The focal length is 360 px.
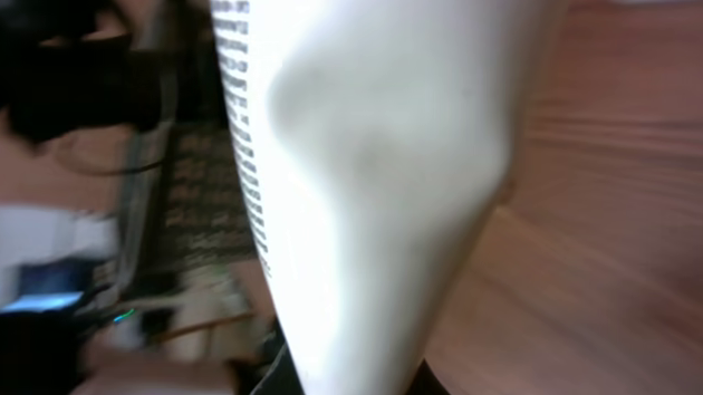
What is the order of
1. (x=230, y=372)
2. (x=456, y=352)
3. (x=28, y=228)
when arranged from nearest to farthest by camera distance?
(x=456, y=352), (x=230, y=372), (x=28, y=228)

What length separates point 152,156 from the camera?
1.534ft

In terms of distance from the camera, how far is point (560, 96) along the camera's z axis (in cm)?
35.5

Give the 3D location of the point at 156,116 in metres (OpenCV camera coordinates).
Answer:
(-0.147, -0.061, 0.270)

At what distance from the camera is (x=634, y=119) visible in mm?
307

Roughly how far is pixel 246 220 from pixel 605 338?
1.586 feet

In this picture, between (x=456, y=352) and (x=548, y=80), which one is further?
(x=456, y=352)

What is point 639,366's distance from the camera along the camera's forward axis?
28.2cm

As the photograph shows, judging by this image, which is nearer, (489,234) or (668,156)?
(668,156)

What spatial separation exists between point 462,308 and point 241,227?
0.359 m

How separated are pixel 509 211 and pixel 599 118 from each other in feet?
0.385

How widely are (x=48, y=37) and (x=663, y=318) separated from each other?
46.6 cm

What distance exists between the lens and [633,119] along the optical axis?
1.009 ft

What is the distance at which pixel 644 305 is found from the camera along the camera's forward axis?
0.285 meters

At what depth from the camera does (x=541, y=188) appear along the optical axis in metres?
0.357

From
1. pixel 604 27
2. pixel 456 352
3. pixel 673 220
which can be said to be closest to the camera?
pixel 673 220

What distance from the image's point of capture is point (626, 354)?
0.289m

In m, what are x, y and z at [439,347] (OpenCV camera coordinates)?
(0.101, 0.174, 0.419)

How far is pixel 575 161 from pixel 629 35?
11.8 centimetres

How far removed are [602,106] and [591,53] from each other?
0.182 ft

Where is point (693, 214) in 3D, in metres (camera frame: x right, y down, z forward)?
(0.258, 0.013, 0.271)

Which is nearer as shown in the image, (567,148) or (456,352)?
(567,148)

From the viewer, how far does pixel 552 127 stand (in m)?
0.357
